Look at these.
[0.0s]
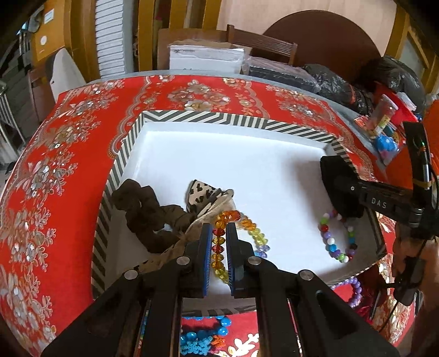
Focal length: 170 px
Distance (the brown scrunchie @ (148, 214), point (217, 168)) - 10 centimeters
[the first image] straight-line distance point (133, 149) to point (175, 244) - 13 centimeters
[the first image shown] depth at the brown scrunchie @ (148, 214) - 13 centimeters
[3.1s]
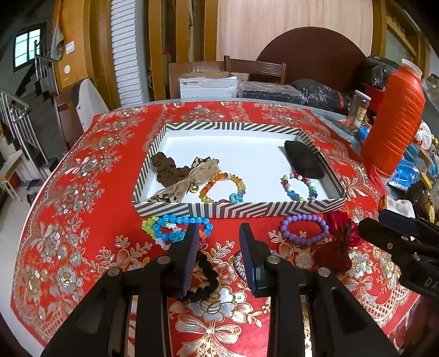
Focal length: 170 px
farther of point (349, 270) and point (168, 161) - point (168, 161)
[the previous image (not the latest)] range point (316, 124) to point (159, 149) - 35 centimeters
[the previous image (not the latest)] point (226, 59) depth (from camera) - 46 centimeters
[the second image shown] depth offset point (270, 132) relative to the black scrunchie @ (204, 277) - 20 centimeters
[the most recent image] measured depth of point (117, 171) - 30 centimeters
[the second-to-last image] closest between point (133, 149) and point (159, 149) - point (133, 149)
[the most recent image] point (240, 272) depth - 18 centimeters
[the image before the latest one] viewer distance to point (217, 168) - 21 centimeters
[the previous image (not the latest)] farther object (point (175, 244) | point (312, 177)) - point (312, 177)
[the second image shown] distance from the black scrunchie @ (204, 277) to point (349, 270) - 21 centimeters
